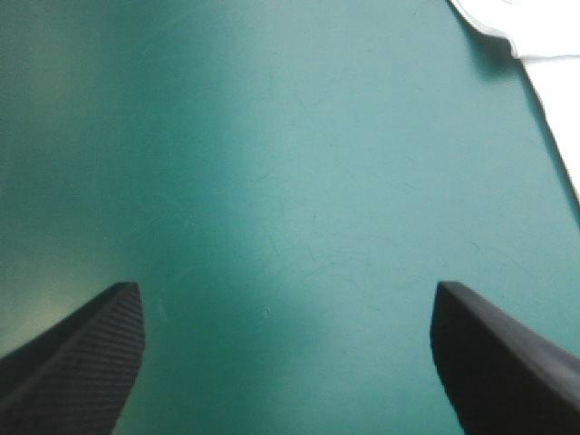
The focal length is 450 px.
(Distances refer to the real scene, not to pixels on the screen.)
The spot at [172, 414] and the spot at [285, 224] sit about 13.2 cm from each other.
The vector from the spot at [33, 286] to the spot at [448, 164] has a length of 28.5 cm.
The distance from the camera to the spot at [453, 207] minus the distance to the spot at [172, 414] comes out to 4.8 cm.
